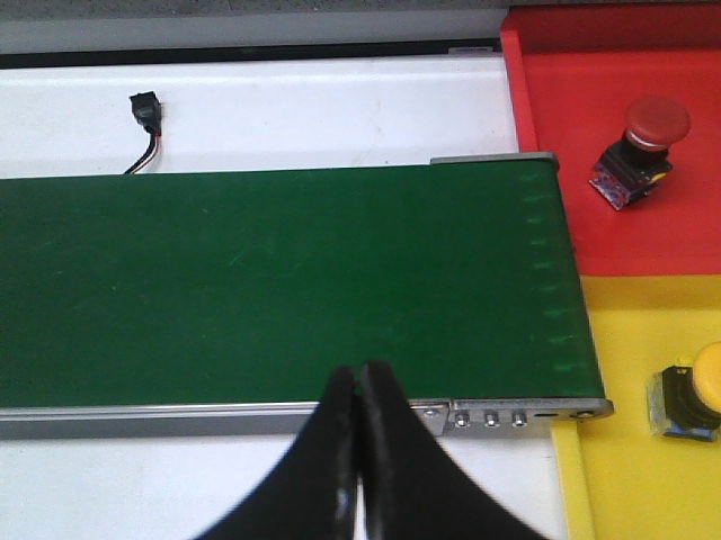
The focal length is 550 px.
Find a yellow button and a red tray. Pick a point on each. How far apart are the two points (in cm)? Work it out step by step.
Yellow button: at (706, 366), depth ≈ 27.2 cm
Red tray: at (579, 61), depth ≈ 47.6 cm
Offset in the image plane ≈ 22.0 cm
Depth offset = 47.6 - 27.2 = 20.4 cm
Total distance = sqrt(offset in the image plane^2 + depth offset^2) = sqrt(22.0^2 + 20.4^2) = 30.0 cm
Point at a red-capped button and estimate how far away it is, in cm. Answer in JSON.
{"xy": [657, 120], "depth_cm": 34.6}
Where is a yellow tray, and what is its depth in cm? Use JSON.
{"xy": [632, 483], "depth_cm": 31.5}
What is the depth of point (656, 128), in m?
0.343
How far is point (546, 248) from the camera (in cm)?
31.7
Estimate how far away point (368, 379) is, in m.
0.104
